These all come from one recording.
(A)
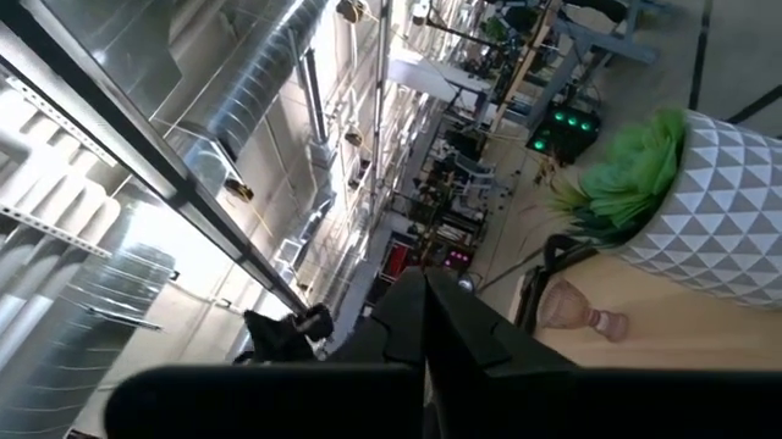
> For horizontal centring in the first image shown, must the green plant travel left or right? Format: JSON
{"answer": "left"}
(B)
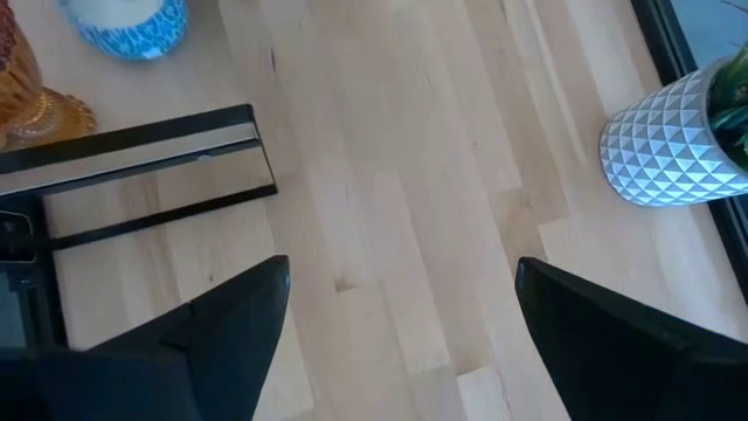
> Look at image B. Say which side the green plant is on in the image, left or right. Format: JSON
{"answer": "right"}
